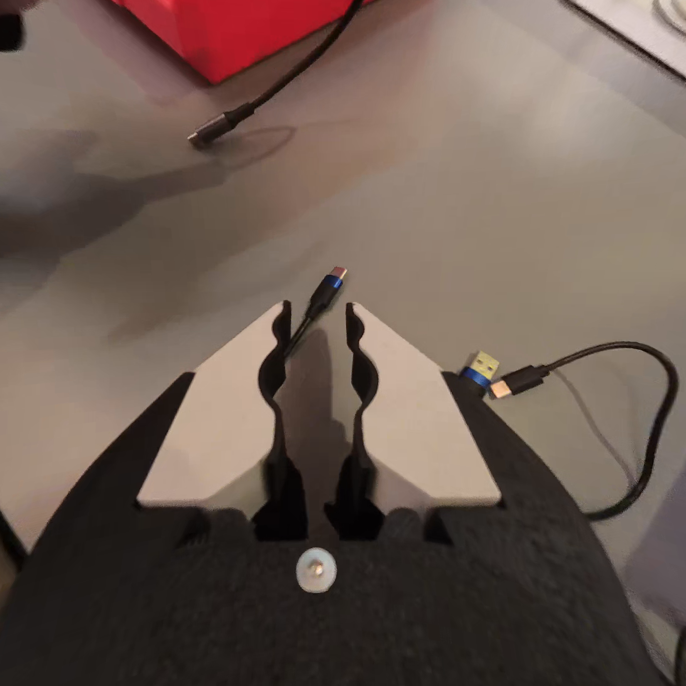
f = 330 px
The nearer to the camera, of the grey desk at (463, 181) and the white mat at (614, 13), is the grey desk.
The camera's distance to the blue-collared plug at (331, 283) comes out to 7.0 in.
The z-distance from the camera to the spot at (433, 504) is 2.5 in.
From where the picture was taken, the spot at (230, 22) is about 7.7 in away.
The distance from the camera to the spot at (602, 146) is 9.9 in.
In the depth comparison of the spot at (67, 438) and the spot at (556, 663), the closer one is the spot at (556, 663).
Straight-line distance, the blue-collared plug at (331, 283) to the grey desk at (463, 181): 4.8 in.
